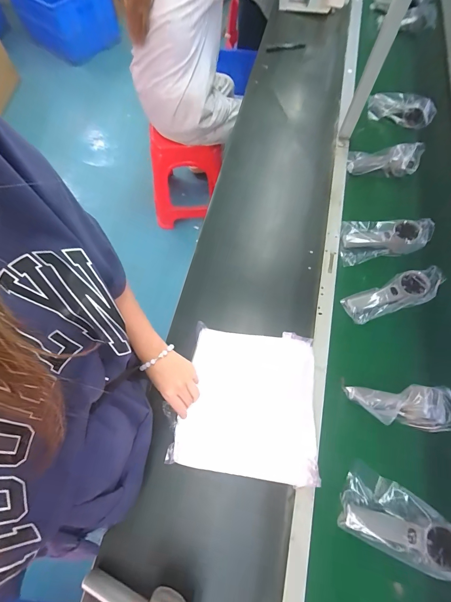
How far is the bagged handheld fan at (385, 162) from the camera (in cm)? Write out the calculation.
Edges: (346, 164), (420, 159)
Physical size ≈ 20.0 cm
Size in the image = √((420 − 346)² + (164 − 159)²) = 74 px
Focal length ≈ 290 px
Depth = focal length × physical size / size in the image = 290 × 20.0 / 74 = 78.4 cm
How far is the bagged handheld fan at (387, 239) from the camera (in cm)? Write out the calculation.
Edges: (339, 243), (430, 240)
Physical size ≈ 21.2 cm
Size in the image = √((430 − 339)² + (243 − 240)²) = 91 px
Depth = focal length × physical size / size in the image = 290 × 21.2 / 91 = 67.6 cm
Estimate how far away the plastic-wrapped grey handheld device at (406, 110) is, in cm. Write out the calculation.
Edges: (368, 100), (436, 114)
Physical size ≈ 20.5 cm
Size in the image = √((436 − 368)² + (114 − 100)²) = 69 px
Depth = focal length × physical size / size in the image = 290 × 20.5 / 69 = 86.2 cm
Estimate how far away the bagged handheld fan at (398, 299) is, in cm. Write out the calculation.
Edges: (345, 311), (444, 277)
Physical size ≈ 22.1 cm
Size in the image = √((444 − 345)² + (311 − 277)²) = 105 px
Depth = focal length × physical size / size in the image = 290 × 22.1 / 105 = 61.0 cm
